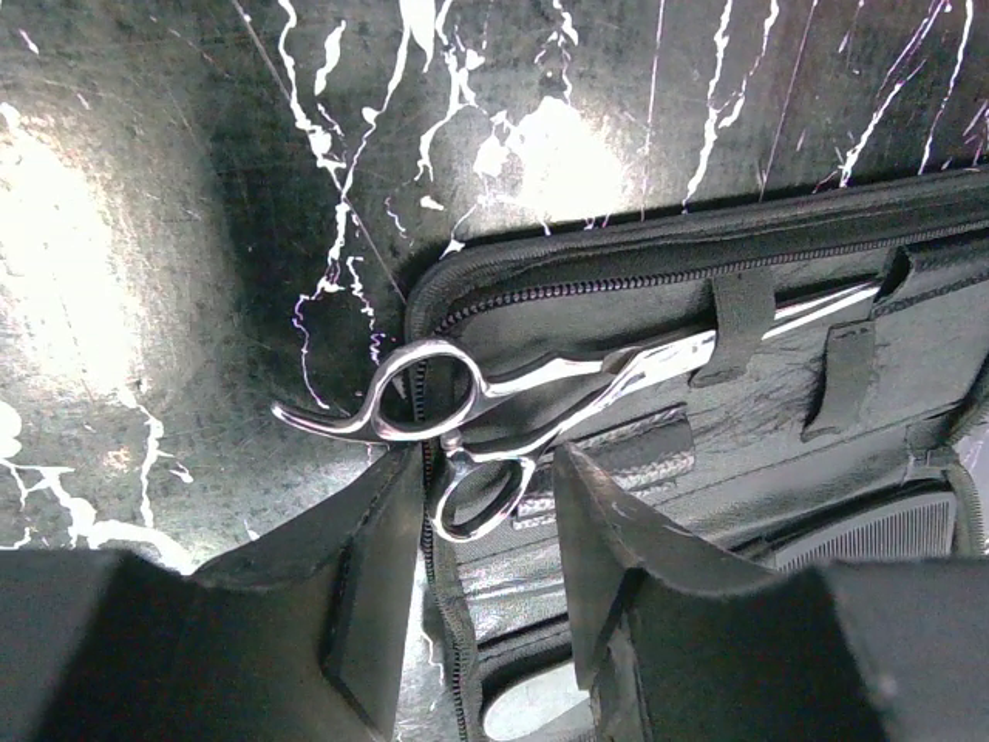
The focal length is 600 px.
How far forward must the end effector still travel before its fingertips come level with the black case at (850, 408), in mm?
Roughly 40 millimeters.
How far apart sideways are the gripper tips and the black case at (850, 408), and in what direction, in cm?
12.0 centimeters to the right.
